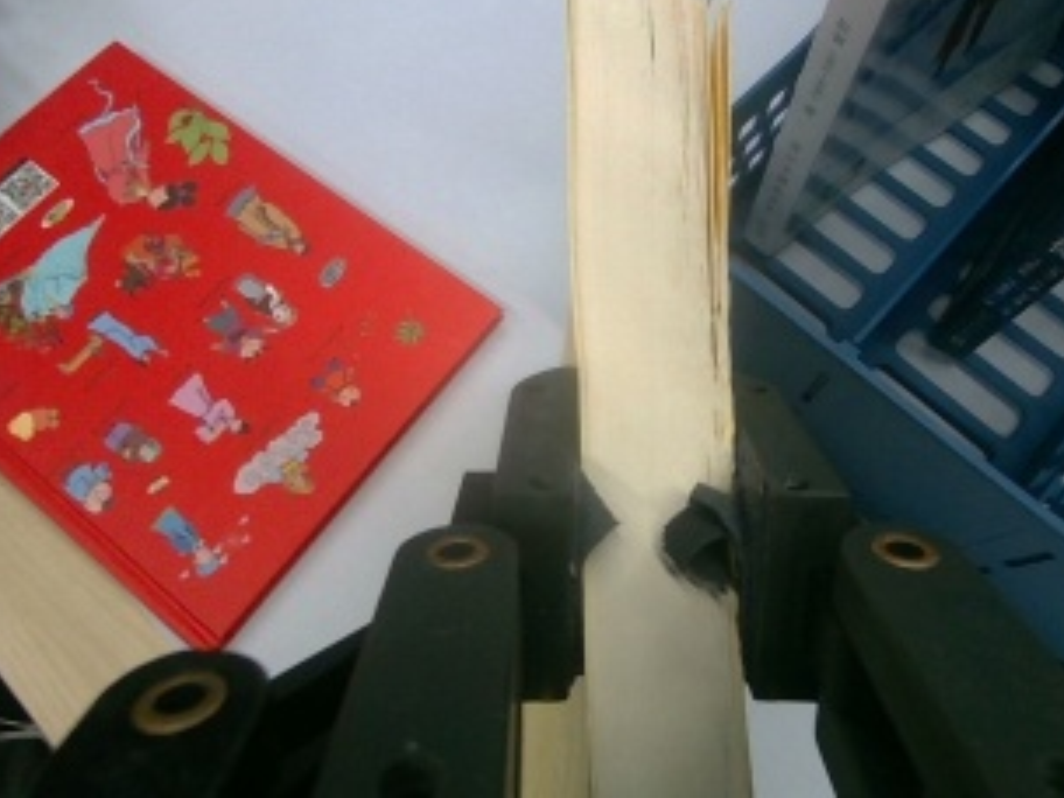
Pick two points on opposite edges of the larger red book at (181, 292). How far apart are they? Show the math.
Real size ~ 17.1 cm
Edges: (13, 477), (296, 167)
Size in pixels = sqrt((296 - 13)**2 + (477 - 167)**2) = 420 px
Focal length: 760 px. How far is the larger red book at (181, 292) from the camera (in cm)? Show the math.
Depth = focal length * real size / size in pixels = 760 * 17.1 / 420 = 30.9 cm
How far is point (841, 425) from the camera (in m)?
0.256
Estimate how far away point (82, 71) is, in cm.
36.4
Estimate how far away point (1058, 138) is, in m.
0.276
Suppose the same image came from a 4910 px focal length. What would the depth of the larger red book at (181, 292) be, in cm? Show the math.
Depth = focal length * real size / size in pixels = 4910 * 17.1 / 420 = 199.9 cm
